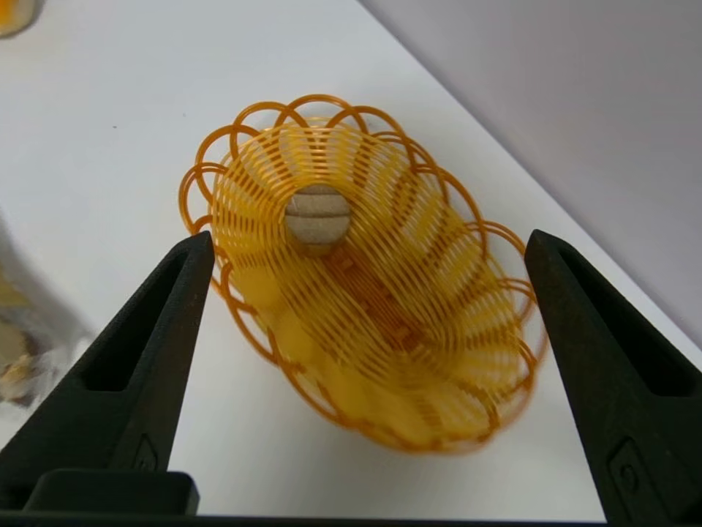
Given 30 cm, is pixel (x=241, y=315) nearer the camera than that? yes
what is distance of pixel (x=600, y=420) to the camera 8.5 cm
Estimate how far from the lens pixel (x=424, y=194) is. 24.5 cm
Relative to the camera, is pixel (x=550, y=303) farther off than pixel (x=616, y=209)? no
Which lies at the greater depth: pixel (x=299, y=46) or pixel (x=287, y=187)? pixel (x=299, y=46)
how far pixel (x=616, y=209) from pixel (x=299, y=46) 22.2 cm
